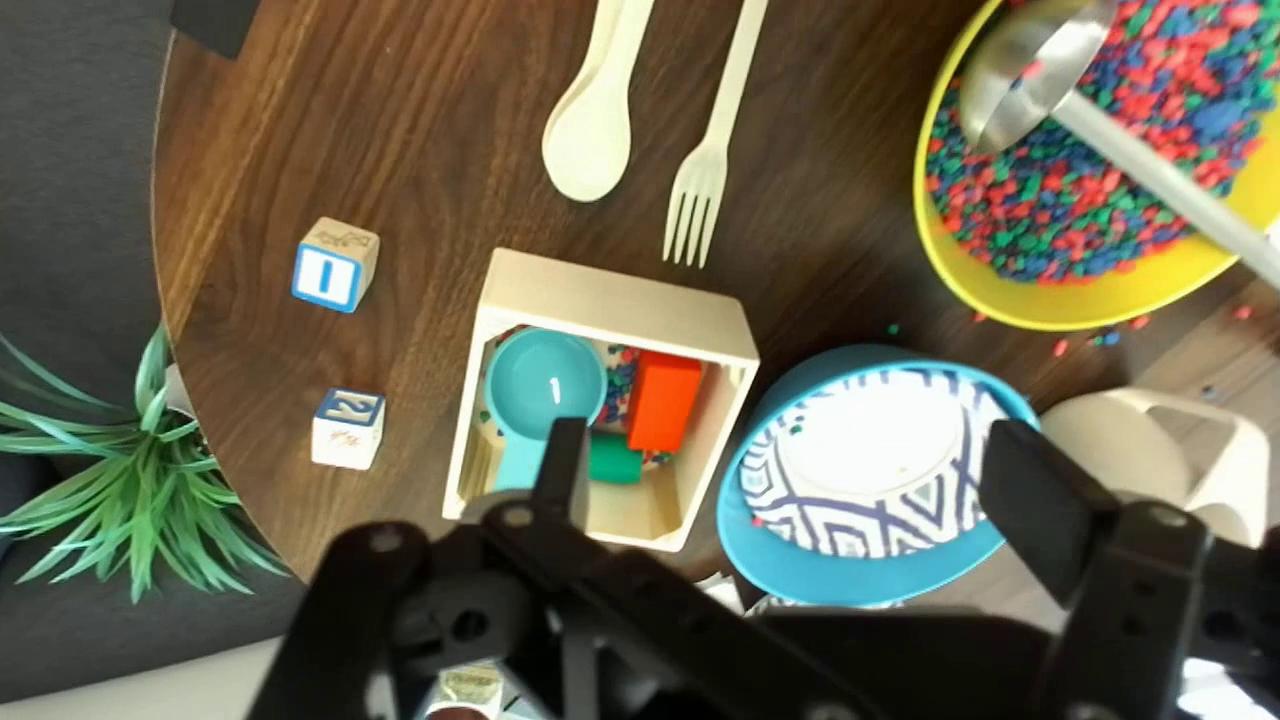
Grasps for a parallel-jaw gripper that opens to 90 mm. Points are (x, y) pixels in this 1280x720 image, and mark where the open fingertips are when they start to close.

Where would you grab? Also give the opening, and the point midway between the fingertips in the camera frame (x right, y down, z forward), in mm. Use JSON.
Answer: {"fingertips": [[305, 410], [402, 426]], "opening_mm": 53, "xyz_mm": [-165, 32, 418]}

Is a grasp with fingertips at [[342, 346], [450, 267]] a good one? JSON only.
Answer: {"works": false, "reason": "misses"}

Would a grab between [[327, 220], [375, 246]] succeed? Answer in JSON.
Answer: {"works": false, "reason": "too_narrow"}

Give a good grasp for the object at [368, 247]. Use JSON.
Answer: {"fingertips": [[286, 240], [395, 273]]}

